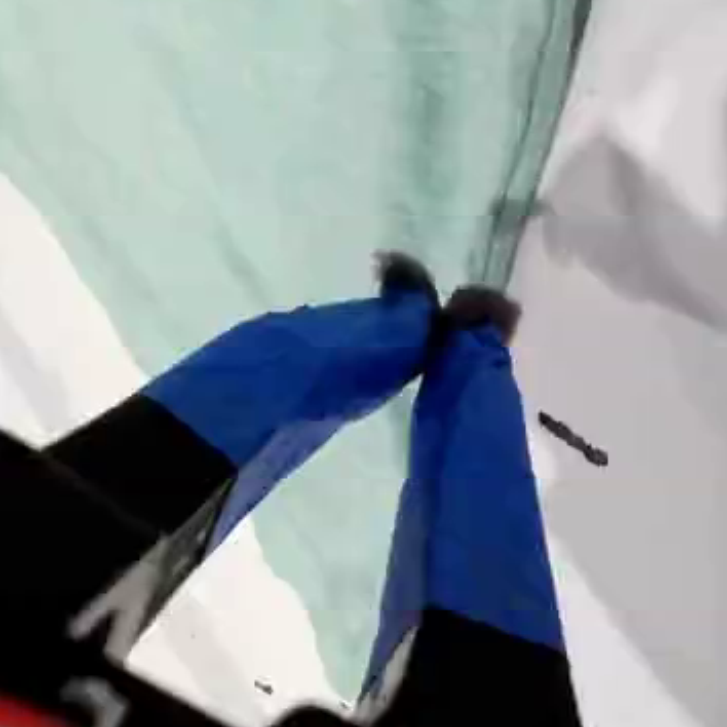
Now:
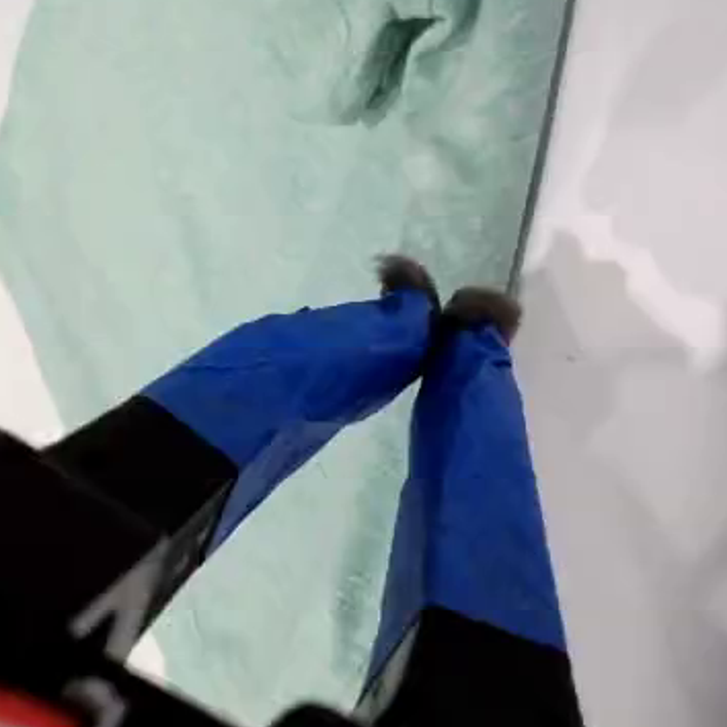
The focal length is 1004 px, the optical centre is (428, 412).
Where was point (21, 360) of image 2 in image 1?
[58, 268]
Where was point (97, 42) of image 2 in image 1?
out of view
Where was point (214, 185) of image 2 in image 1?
[180, 26]
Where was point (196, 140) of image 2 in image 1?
out of view
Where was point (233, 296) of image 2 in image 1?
[221, 145]
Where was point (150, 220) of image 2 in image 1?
[132, 85]
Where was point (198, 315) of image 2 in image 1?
[194, 175]
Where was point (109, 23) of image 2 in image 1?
out of view
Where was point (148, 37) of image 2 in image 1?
out of view
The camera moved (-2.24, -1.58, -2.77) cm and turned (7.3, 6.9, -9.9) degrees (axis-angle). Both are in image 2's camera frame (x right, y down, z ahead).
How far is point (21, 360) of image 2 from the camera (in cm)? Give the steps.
Same point in image 1: (58, 268)
Lens distortion: small
With the camera's turn undone = (58, 268) rotated by (-7.3, -6.9, 9.9) degrees = (-58, 318)
Shift in x = -58 − 21 = -79 px
Pixels from centre = -58 − 428 = -486 px
Depth = (focal length × move right − pixels from centre × move ahead) ÷ shift = (1004 × (-2.24) − (-486) × (-2.77)) ÷ (-79) = (-2248.96 − 1346.22) ÷ (-79) = -3595.18 ÷ (-79) = 45.5 cm
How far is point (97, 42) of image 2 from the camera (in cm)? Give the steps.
Same point in image 1: out of view, so can't triangulate
Depth ≈ 39.3 cm
